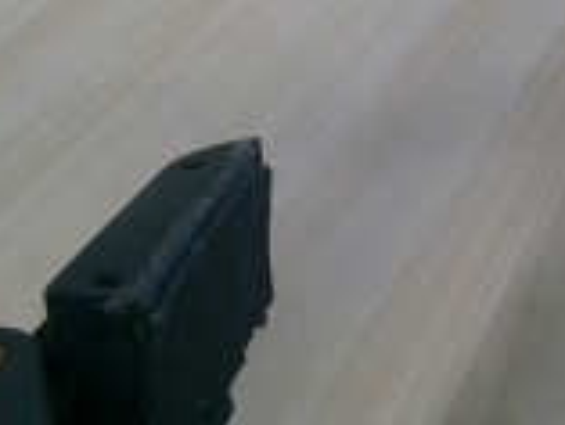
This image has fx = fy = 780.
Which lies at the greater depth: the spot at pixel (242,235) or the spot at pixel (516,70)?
spot at pixel (516,70)
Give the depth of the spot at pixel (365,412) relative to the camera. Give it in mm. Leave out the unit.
157
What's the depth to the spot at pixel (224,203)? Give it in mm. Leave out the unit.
90
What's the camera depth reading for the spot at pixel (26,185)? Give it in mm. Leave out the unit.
191
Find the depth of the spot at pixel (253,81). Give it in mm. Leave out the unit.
203
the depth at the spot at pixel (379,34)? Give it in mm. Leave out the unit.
210
